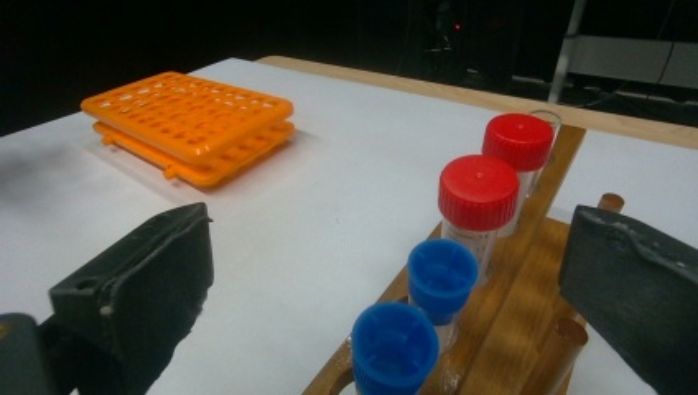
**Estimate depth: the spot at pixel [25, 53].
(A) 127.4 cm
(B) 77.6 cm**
B

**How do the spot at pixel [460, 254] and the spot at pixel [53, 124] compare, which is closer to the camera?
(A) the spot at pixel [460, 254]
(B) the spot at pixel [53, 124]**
A

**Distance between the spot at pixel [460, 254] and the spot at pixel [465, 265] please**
0.3 cm

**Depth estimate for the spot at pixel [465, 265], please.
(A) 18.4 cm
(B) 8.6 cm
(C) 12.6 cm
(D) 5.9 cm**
B

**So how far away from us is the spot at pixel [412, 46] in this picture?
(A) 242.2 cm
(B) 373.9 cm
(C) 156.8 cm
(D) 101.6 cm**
C

